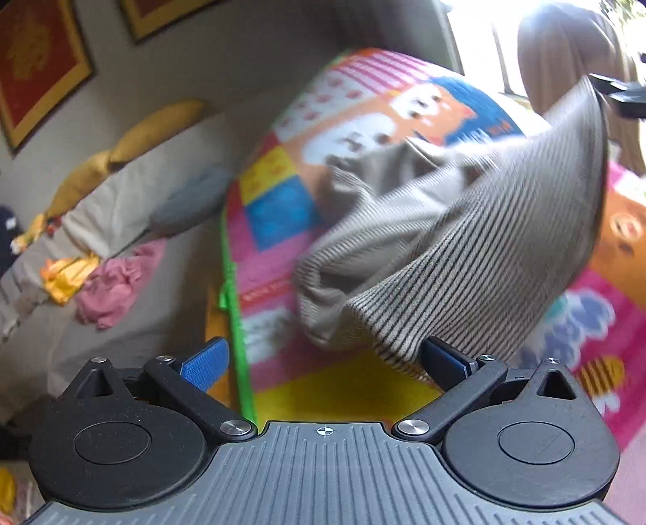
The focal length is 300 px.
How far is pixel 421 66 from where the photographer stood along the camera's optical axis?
0.520 meters

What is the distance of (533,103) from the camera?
2.638 feet

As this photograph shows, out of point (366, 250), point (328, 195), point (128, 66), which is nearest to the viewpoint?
point (366, 250)

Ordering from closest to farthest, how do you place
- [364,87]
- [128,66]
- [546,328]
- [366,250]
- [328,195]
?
1. [546,328]
2. [366,250]
3. [328,195]
4. [364,87]
5. [128,66]

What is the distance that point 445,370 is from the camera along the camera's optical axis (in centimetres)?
11.3

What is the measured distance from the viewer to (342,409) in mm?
217

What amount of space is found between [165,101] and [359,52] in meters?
0.893

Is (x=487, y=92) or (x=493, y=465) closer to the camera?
(x=493, y=465)

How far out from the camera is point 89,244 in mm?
1025

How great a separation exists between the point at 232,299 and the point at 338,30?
3.759 feet

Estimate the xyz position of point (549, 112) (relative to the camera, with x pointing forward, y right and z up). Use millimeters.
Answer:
(753, 803, 553)

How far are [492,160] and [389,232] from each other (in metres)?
0.221

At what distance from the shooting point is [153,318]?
599 mm

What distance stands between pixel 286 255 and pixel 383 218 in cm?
14.1

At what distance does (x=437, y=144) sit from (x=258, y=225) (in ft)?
0.965

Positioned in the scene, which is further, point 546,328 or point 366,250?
point 366,250

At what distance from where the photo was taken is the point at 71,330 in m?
0.691

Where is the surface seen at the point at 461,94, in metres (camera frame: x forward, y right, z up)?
(0.448, 0.249, 0.315)

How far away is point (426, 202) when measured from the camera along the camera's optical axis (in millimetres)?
305

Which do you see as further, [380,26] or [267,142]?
[380,26]

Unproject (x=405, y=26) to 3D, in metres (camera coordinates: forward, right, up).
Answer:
(0.559, 0.203, 0.602)

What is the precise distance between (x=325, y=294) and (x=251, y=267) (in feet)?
0.459

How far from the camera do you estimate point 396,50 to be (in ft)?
2.128
